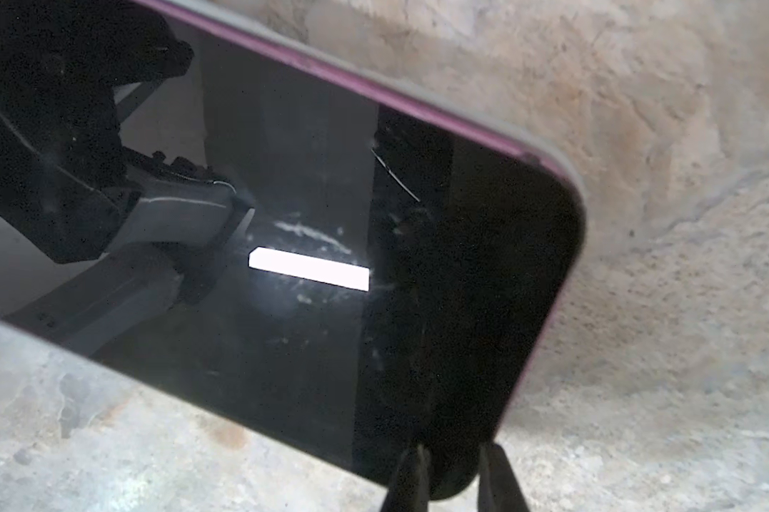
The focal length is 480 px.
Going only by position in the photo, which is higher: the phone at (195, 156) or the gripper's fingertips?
the phone at (195, 156)
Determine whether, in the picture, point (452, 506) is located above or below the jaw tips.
below
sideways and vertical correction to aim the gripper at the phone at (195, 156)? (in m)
left 0.047 metres, up 0.053 metres
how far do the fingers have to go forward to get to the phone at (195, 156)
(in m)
~0.027 metres
